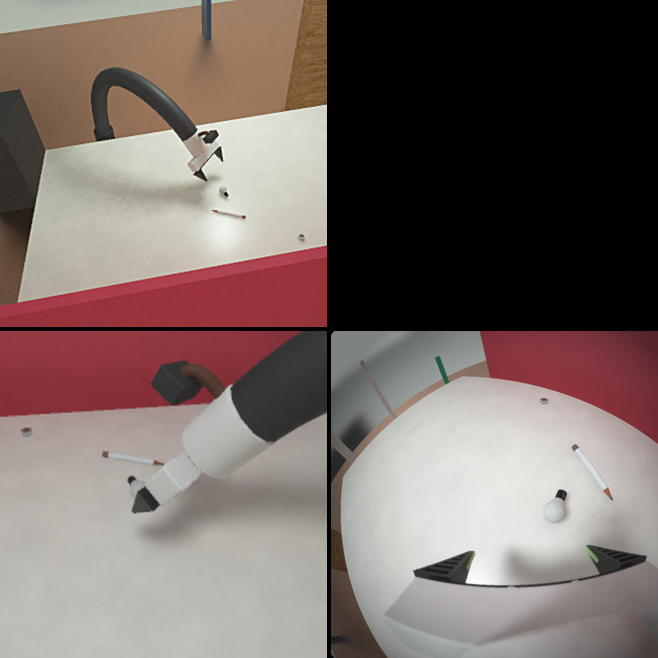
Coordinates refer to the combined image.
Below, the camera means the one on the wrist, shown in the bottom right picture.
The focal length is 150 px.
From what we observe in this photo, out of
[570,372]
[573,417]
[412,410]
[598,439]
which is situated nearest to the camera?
[598,439]

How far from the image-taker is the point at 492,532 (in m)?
0.196

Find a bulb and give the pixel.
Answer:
[556, 507]

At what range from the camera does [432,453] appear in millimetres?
305

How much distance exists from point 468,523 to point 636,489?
27.9 cm

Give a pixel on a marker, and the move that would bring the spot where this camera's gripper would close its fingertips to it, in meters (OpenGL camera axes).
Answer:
(592, 470), offset (0.117, 0.089, -0.072)

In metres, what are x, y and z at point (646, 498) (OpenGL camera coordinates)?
(0.250, -0.006, -0.156)

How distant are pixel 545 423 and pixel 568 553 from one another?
252 mm

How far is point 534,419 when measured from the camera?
0.955 feet

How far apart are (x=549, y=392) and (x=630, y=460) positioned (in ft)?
0.978

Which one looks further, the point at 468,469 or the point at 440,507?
the point at 468,469

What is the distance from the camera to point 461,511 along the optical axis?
22.2cm

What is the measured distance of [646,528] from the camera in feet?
0.450

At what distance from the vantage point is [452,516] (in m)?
0.222

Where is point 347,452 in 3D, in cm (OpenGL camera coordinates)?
(-172.6, 47.0, -110.4)

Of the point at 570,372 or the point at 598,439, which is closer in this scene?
the point at 598,439

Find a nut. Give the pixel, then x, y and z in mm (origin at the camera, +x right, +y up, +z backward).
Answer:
[544,401], at (117, 233, -309)

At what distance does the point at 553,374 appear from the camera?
1.448ft

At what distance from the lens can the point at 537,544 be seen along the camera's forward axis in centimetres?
17.5

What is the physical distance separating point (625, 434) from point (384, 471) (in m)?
0.606
